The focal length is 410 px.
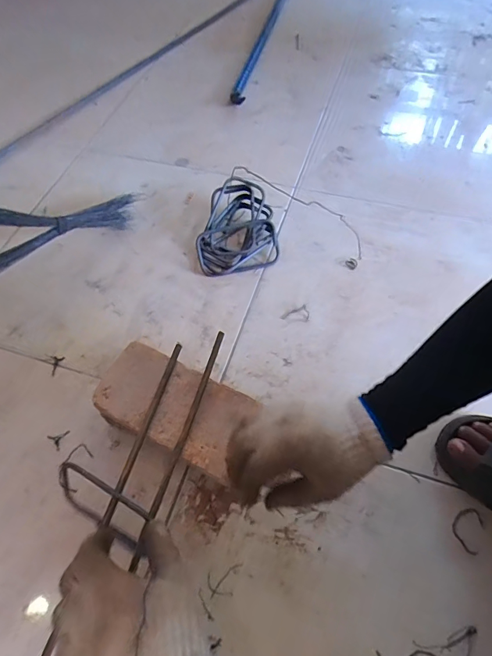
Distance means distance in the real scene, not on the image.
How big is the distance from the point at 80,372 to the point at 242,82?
0.784m

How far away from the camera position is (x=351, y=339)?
2.174ft

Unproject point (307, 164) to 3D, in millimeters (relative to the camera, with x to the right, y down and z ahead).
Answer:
(130, -348, 872)

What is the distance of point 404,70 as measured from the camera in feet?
3.521

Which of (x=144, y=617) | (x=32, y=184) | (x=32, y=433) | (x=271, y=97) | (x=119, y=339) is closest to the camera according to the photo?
(x=144, y=617)

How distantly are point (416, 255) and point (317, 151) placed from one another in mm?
328

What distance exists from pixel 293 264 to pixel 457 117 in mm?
683

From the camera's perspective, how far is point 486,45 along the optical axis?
108.4 cm

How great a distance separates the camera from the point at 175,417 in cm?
50.4

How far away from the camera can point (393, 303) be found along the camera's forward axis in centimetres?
69.4

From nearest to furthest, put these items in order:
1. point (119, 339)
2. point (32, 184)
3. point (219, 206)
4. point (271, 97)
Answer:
point (119, 339) → point (219, 206) → point (32, 184) → point (271, 97)

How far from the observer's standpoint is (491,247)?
0.746 meters

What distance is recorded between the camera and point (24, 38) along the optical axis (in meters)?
1.446

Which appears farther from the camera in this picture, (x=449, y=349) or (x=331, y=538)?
(x=331, y=538)

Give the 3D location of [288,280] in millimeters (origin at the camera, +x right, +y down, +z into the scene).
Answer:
(75, -85, 725)

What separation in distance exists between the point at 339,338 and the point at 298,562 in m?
0.326

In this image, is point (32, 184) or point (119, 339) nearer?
point (119, 339)

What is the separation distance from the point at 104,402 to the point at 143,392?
50mm

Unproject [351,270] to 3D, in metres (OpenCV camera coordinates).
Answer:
(0.187, -0.102, 0.725)

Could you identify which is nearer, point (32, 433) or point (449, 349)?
point (449, 349)

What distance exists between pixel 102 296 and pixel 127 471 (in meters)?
0.354

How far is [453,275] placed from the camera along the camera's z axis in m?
0.709

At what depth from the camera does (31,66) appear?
59.36 inches
